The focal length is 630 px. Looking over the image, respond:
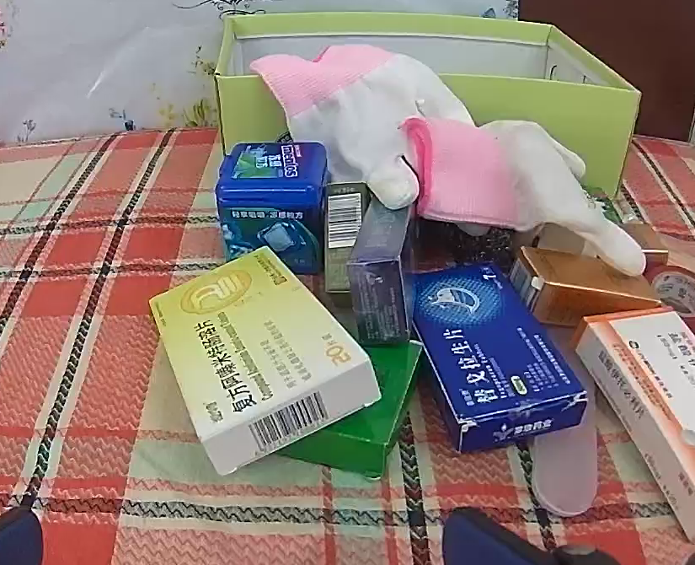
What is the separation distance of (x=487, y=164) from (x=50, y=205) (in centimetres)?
28.6

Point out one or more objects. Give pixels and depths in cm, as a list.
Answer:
- green box (359,422): 23.0 cm
- yellow-white medicine box (264,370): 22.1 cm
- open light-green box (545,101): 37.2 cm
- blue tin (270,194): 31.0 cm

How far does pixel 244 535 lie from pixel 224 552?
1.0 centimetres

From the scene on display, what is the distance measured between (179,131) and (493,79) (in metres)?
0.27

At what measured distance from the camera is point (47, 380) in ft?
0.88

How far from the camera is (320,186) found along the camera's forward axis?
314mm

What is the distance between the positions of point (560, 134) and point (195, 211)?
0.795ft

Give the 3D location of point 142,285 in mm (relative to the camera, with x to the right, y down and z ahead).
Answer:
(-111, 0, 329)

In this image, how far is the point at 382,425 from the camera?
23.1 centimetres

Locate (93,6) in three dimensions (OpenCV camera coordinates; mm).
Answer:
(-200, -237, 457)

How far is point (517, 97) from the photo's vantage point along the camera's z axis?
370 mm

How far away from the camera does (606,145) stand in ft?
1.30

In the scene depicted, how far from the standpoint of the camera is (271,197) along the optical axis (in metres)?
0.31

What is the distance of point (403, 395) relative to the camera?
244 mm

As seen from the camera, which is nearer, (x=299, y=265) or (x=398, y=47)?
(x=299, y=265)

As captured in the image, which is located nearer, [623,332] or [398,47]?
[623,332]

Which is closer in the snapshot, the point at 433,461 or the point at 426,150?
the point at 433,461

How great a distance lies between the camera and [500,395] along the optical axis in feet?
0.78
